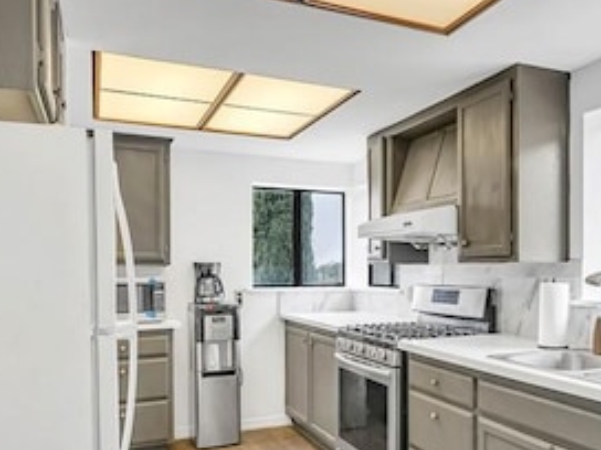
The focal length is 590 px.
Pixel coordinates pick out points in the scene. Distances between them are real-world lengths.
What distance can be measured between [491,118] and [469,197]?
1.44 feet

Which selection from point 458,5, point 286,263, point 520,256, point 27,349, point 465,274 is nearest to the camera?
point 27,349

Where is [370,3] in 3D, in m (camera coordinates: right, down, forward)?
(0.29, -0.84, 2.34)

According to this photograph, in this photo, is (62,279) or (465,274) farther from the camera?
(465,274)

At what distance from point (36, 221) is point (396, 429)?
207 cm

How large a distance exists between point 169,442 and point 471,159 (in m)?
2.97

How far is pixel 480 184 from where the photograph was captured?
10.2 feet

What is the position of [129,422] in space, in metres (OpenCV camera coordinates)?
(-0.51, 0.61, 1.86)

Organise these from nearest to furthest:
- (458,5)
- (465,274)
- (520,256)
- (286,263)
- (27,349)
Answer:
1. (27,349)
2. (458,5)
3. (520,256)
4. (465,274)
5. (286,263)

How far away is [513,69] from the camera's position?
2.90 meters

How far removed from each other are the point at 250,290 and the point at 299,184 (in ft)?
3.48

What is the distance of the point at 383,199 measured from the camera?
4235 millimetres

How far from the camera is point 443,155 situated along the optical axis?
380 centimetres

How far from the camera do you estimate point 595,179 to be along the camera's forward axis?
284 centimetres

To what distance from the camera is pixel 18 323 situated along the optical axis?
5.56 ft

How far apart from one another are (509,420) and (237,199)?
3.41 m

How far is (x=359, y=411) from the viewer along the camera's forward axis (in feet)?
11.3

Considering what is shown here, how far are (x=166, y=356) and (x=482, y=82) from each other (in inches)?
115

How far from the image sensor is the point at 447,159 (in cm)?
374

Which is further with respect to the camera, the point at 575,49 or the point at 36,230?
the point at 575,49

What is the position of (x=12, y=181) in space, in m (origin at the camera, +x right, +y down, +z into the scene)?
(-0.75, -0.11, 1.71)

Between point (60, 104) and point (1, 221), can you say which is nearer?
point (1, 221)

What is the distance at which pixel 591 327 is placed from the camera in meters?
2.66
